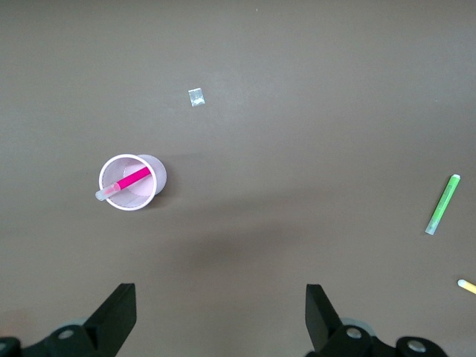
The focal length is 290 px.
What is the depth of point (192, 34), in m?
0.514
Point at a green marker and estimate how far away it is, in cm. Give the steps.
Location: (442, 204)
Edge pixels: (428, 233), (457, 175)
Span in pixels = sqrt((457 - 428)**2 + (233 - 175)**2) = 65 px
True span ~ 13.2 cm
Distance from the camera = focal length * true span / span in pixels = 290 * 13.2 / 65 = 58.9 cm
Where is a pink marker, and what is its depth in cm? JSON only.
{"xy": [127, 182], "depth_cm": 46.9}
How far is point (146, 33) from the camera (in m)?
0.509
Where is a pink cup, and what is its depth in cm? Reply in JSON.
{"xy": [155, 187], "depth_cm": 46.7}
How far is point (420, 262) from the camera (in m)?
0.610
